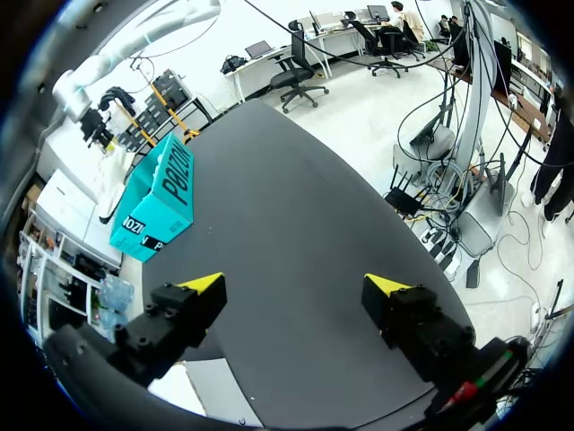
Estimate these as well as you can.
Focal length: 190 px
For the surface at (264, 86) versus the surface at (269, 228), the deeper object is the surface at (264, 86).
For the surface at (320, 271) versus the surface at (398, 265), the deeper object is the surface at (320, 271).
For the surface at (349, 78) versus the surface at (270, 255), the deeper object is the surface at (349, 78).
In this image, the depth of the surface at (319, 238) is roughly 32.9 centimetres.
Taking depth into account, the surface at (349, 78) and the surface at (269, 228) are 288.4 centimetres apart.
